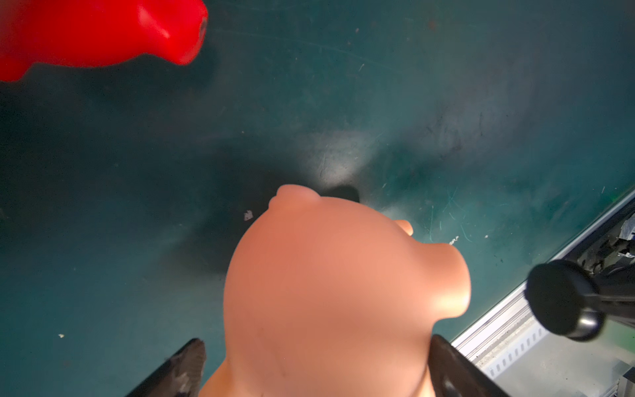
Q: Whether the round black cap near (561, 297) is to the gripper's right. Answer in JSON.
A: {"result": true}
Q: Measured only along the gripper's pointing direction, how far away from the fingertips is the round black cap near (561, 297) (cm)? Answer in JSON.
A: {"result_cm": 1.7}
